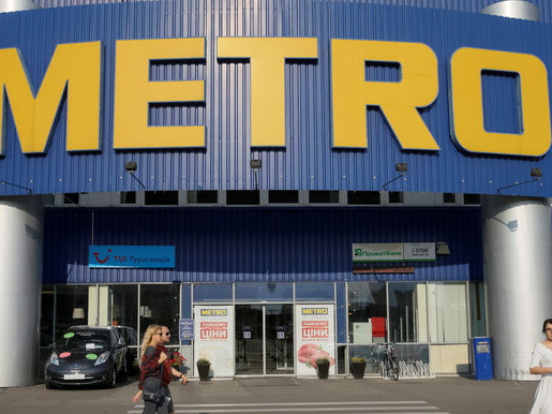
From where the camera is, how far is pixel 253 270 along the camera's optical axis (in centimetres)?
2524

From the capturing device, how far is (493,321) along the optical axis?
23452 mm

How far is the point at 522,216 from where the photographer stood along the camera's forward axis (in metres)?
23.1

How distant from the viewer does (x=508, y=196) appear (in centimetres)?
2318

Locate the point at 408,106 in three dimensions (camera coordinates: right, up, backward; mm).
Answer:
(4141, 3118, -22095)

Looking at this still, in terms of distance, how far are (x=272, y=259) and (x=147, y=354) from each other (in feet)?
48.2

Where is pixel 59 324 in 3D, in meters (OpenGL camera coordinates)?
(-7.57, -4.11, -24.70)

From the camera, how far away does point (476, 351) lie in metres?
23.2

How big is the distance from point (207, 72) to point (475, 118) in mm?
8549

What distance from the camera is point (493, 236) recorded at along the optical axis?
23507 millimetres

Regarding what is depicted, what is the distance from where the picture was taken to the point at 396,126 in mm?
21972

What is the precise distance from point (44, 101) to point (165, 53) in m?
4.03

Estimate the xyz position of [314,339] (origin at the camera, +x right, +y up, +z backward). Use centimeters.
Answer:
(136, -467, -2484)

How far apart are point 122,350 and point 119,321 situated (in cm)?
225

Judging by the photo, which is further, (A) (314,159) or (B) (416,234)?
(B) (416,234)

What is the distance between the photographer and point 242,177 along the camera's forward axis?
2160 cm

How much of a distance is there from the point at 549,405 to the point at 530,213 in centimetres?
1523

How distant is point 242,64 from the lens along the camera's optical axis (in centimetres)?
2200

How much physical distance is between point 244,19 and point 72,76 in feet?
18.4
